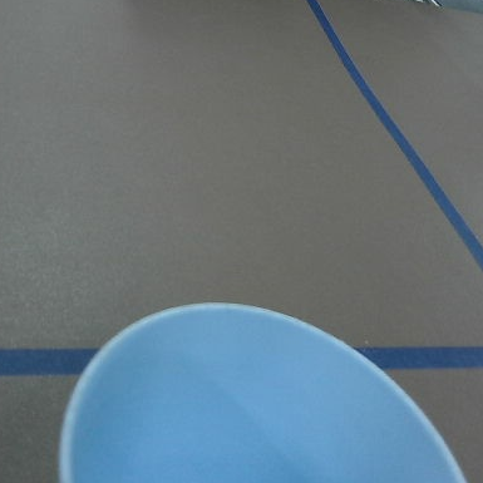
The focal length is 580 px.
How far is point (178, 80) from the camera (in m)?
0.36
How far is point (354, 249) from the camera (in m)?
0.28
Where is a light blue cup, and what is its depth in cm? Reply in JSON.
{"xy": [211, 403], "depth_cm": 14.3}
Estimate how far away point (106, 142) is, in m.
0.30
